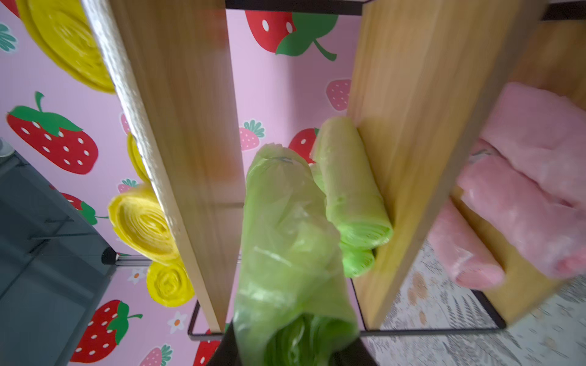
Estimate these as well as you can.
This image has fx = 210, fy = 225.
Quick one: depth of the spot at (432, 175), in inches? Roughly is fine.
5
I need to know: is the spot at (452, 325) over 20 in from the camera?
No.
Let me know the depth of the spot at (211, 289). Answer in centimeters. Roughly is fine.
19
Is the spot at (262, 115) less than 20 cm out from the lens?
No.
